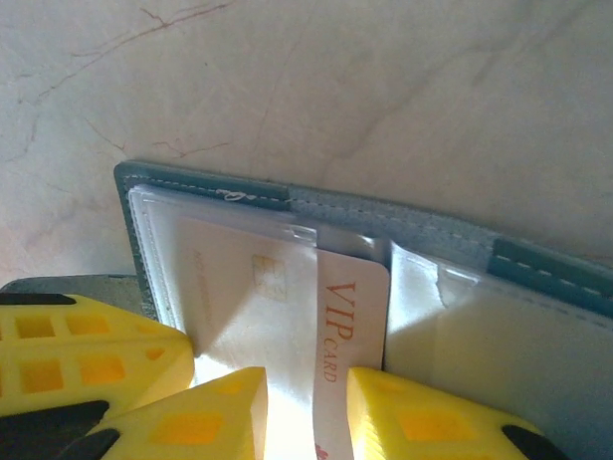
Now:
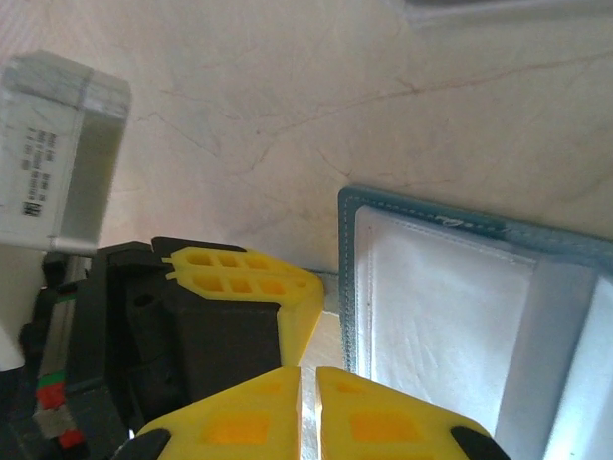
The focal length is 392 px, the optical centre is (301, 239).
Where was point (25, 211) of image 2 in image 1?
moved
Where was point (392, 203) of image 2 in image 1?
[169, 179]
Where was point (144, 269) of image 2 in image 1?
out of view
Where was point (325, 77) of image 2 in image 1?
[69, 15]
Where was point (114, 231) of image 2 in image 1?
out of view
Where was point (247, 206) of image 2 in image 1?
[34, 201]
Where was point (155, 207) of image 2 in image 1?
out of view
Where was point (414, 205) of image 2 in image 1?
[192, 179]
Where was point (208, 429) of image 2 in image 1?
on the gripper
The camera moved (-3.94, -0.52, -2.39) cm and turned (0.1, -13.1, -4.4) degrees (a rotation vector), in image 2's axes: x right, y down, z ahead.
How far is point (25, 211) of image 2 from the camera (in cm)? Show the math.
Match in image 1: it moved, so can't triangulate
Estimated depth: about 8.8 cm
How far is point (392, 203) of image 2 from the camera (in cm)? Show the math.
Match in image 1: (169, 179)
Lens distortion: small
Corrected for the turn = (169, 179) rotated by (-0.1, 13.1, 4.4) degrees = (268, 176)
Parallax in x = 268 - 392 = -124 px
Pixels from centre = 268 - 301 = -33 px
Depth = (focal length * move right - pixels from centre * move ahead) / parallax = (392 * (-3.94) - (-33) * (-2.39)) / (-124) = (-1544.48 - 78.87) / (-124) = -1623.35 / (-124) = 13.1 cm
